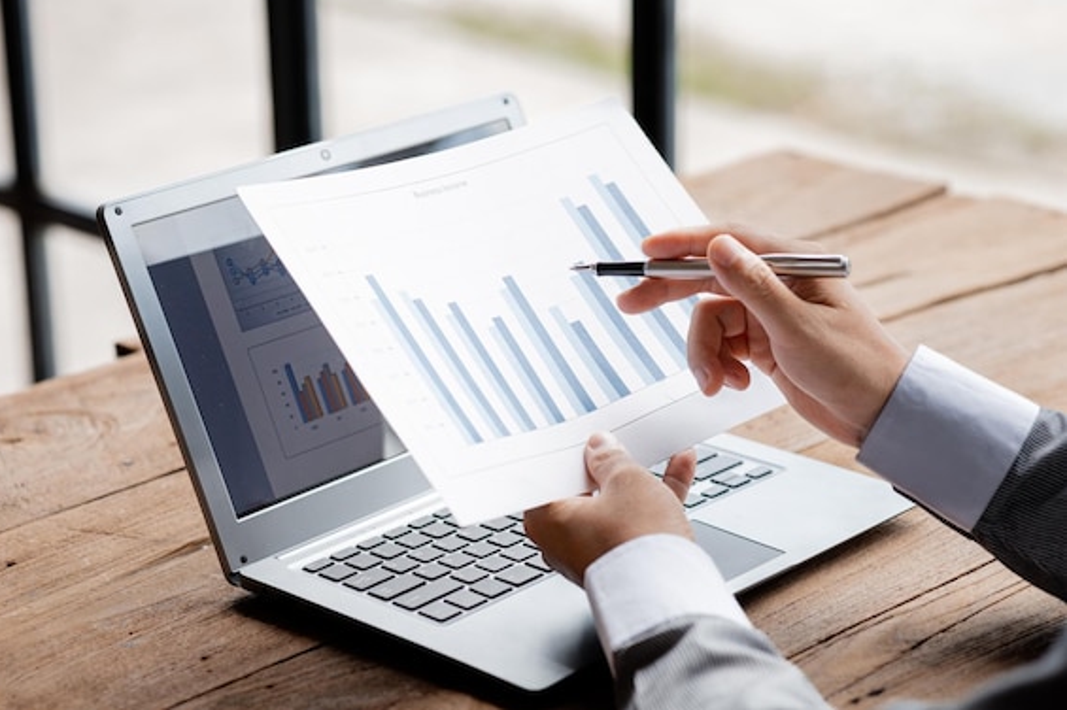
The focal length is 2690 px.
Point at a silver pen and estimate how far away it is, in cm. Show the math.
Pixel: (703, 267)
Endpoints: (571, 269), (848, 265)
Span in the image = √((848 − 571)² + (269 − 265)²) = 277 px
Physical span ≈ 14.0 cm
Distance = focal length × physical span ÷ span in the image = 2690 × 14.0 ÷ 277 = 136.0 cm
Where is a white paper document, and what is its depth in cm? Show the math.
Pixel: (505, 303)
Endpoints: (252, 185), (720, 431)
Span in the image = √((720 − 252)² + (431 − 185)²) = 529 px
Physical span ≈ 26.6 cm
Distance = focal length × physical span ÷ span in the image = 2690 × 26.6 ÷ 529 = 135.3 cm
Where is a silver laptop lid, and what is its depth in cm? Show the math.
Pixel: (265, 348)
Endpoints: (235, 578), (276, 155)
Span in the image = √((276 − 235)² + (578 − 155)²) = 425 px
Physical span ≈ 22.2 cm
Distance = focal length × physical span ÷ span in the image = 2690 × 22.2 ÷ 425 = 140.5 cm
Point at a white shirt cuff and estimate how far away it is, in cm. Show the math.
Pixel: (948, 437)
Endpoints: (943, 355), (956, 525)
Span in the image = √((956 − 943)² + (525 − 355)²) = 170 px
Physical span ≈ 8.6 cm
Distance = focal length × physical span ÷ span in the image = 2690 × 8.6 ÷ 170 = 136.1 cm
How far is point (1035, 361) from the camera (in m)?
1.663
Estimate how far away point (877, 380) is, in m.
1.358
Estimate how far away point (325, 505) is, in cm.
141.8
